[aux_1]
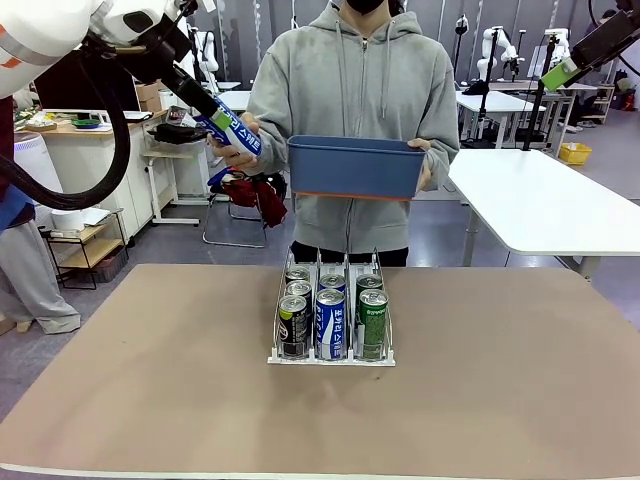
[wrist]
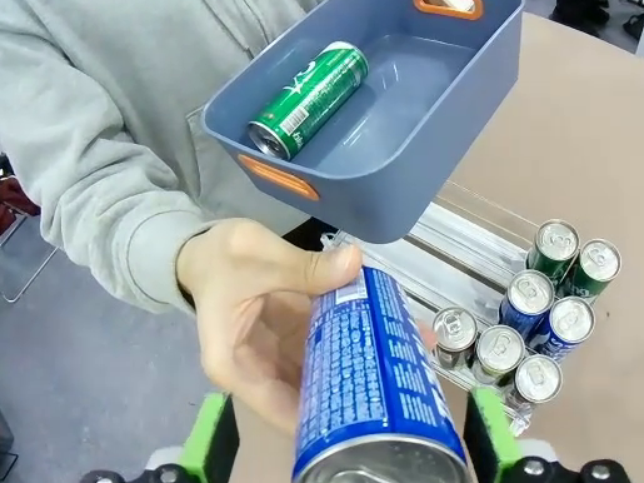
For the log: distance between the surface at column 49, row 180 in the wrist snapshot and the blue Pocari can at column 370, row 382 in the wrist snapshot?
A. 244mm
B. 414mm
B
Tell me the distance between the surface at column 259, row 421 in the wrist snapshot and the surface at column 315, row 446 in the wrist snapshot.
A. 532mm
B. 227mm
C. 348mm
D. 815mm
A
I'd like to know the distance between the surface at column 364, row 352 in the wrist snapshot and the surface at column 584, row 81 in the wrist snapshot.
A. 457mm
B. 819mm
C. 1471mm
B
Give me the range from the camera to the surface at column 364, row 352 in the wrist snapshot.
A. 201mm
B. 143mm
B
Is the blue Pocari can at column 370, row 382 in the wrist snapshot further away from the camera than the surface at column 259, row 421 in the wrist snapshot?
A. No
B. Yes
A
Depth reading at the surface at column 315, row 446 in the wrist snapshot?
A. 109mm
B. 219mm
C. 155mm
A
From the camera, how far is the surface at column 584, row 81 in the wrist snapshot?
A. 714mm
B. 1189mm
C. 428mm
A
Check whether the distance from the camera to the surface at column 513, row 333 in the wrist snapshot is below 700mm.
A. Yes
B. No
A
